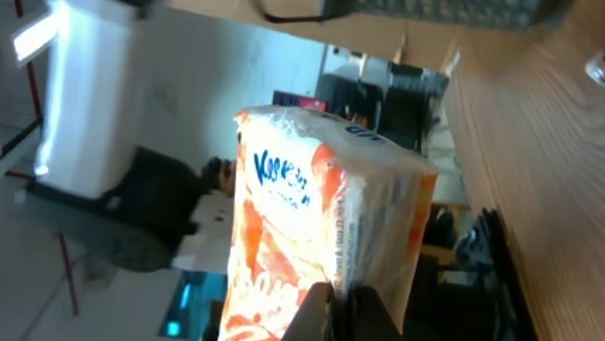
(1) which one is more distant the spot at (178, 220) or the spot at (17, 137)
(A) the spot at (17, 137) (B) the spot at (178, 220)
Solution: A
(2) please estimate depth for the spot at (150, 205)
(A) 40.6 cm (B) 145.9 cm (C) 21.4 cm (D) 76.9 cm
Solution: A
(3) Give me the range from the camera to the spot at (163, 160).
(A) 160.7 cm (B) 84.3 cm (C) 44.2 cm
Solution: C
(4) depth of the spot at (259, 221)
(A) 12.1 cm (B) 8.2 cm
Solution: A
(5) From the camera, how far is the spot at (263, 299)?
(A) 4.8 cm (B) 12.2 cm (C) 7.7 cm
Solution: B
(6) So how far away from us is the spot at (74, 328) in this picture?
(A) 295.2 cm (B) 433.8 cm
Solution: B
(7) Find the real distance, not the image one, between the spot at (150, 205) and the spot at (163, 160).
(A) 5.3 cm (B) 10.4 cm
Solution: A
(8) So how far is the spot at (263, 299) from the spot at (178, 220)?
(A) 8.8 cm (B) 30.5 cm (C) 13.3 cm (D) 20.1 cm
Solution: B
